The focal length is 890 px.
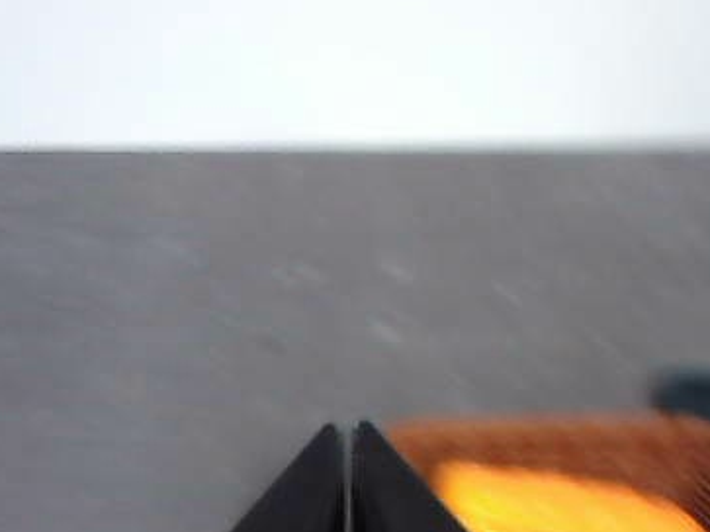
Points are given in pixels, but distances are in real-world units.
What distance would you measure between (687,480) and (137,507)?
11.37 inches

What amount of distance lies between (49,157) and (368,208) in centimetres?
29.6

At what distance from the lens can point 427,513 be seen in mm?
100

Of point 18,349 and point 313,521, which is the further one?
point 18,349

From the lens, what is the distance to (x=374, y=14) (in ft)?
2.531

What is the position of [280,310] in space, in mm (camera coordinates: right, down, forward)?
(-53, 31, 635)

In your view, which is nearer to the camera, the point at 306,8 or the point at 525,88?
the point at 306,8

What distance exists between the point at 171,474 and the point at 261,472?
0.165 feet

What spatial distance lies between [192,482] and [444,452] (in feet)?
0.485

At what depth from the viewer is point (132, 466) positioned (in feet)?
1.668

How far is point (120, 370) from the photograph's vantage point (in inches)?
22.58

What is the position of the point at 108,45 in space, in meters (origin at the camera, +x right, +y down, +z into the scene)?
(-0.213, -0.191, 0.766)

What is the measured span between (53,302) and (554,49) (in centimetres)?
48.6

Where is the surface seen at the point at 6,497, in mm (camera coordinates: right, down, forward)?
(-187, 124, 487)

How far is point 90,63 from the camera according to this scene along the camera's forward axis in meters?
0.774

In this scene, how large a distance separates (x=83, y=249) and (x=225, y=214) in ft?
0.387

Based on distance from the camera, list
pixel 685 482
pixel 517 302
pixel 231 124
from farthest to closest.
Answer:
pixel 231 124
pixel 517 302
pixel 685 482

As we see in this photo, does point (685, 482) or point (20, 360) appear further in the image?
point (20, 360)

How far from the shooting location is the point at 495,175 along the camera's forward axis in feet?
2.661

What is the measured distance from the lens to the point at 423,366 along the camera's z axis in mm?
590

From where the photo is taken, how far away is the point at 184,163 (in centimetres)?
80.7

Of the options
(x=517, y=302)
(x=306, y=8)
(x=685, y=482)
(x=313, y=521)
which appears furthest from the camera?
(x=306, y=8)

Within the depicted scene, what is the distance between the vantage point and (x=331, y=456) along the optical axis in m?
0.117
